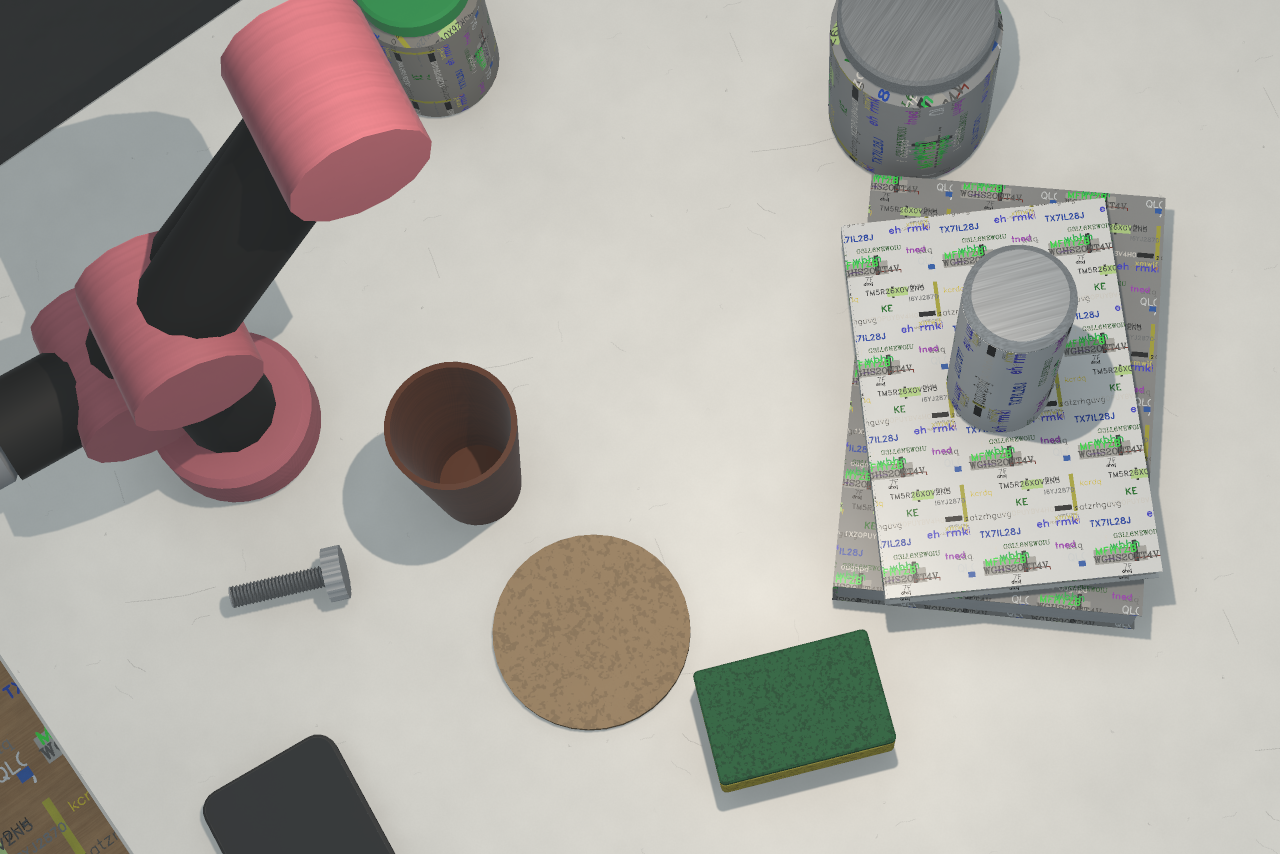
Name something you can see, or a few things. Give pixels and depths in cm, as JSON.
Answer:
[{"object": "can", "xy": [1010, 337], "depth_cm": 109.0}, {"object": "book", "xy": [972, 478], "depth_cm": 121.0}]

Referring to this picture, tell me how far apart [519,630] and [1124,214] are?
0.39 m

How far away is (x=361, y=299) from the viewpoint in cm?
131.0

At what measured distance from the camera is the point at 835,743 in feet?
3.90

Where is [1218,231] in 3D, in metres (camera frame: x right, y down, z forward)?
(0.312, -0.106, 1.288)

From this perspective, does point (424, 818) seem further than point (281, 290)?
No

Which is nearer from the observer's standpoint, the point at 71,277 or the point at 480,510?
the point at 480,510

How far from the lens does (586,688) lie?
1234mm

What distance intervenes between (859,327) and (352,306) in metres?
0.28

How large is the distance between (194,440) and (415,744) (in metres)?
0.20

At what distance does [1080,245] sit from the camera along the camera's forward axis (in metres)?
1.24

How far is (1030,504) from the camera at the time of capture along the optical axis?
1.20m

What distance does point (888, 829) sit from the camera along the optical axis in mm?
1206

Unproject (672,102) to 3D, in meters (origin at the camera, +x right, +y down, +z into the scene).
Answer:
(0.018, -0.181, 1.332)

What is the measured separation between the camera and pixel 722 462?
1.27m

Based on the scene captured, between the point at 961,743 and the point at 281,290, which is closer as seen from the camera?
the point at 961,743

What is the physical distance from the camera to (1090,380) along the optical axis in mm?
1221

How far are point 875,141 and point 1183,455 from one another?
23.1 centimetres
